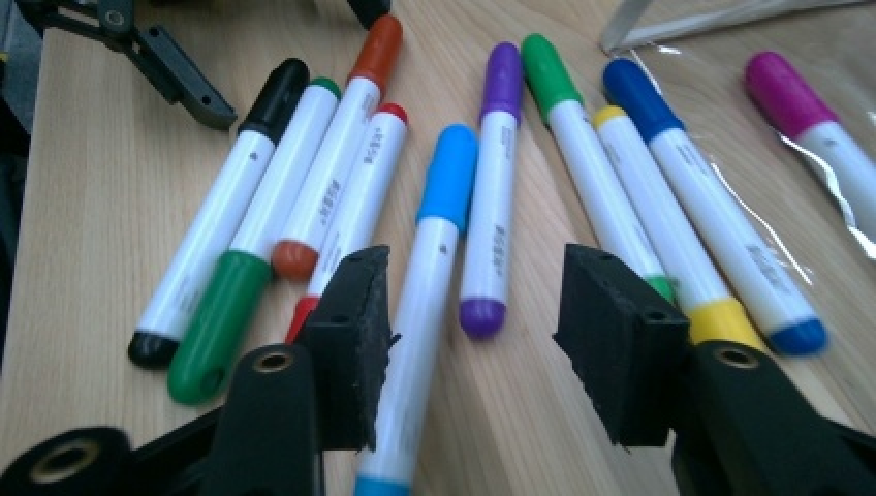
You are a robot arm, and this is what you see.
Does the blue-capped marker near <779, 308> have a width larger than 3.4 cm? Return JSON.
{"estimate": false}
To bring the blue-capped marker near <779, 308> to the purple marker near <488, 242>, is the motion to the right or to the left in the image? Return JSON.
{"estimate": "left"}
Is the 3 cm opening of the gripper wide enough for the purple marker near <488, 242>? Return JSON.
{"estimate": true}
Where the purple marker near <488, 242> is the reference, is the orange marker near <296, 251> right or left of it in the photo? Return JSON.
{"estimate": "left"}
